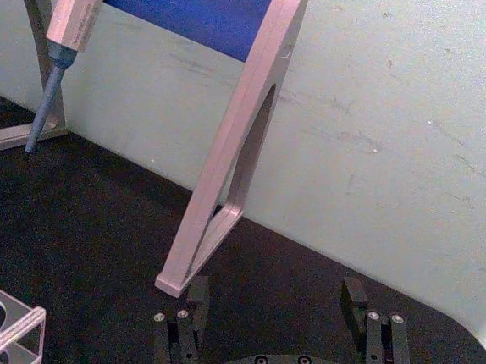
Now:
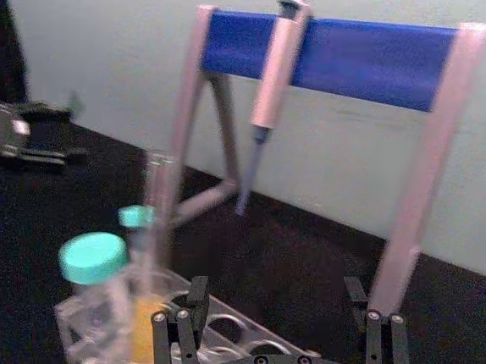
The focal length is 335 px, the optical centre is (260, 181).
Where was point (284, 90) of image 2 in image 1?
[96, 6]
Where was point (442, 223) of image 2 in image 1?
[266, 190]
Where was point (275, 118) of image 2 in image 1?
[78, 36]
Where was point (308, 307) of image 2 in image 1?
[100, 264]
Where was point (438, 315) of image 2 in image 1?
[240, 275]
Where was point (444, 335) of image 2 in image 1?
[239, 294]
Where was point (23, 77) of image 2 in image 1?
out of view
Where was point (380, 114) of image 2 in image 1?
[221, 70]
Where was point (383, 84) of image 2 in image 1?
[204, 22]
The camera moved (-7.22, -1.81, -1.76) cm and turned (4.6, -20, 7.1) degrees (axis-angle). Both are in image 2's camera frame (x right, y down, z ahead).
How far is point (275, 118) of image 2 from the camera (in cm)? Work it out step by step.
In image 1: (78, 36)
Lens distortion: small
Corrected for the turn = (78, 36) rotated by (-4.6, 20, -7.1) degrees = (200, 95)
Parallax in x = 200 − 275 = -75 px
Pixels from centre = 200 − 260 = -60 px
Depth = (focal length × move right − pixels from centre × move ahead) / parallax = (335 × (-7.22) − (-60) × (-1.76)) / (-75) = (-2418.7 − 105.6) / (-75) = -2524.3 / (-75) = 33.7 cm
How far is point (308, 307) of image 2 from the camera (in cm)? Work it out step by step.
In image 1: (100, 264)
Lens distortion: small
Corrected for the turn = (100, 264) rotated by (-4.6, 20, -7.1) degrees = (237, 295)
Parallax in x = 237 − 308 = -71 px
Pixels from centre = 237 − 260 = -23 px
Depth = (focal length × move right − pixels from centre × move ahead) / parallax = (335 × (-7.22) − (-23) × (-1.76)) / (-71) = (-2418.7 − 40.48) / (-71) = -2459.18 / (-71) = 34.6 cm
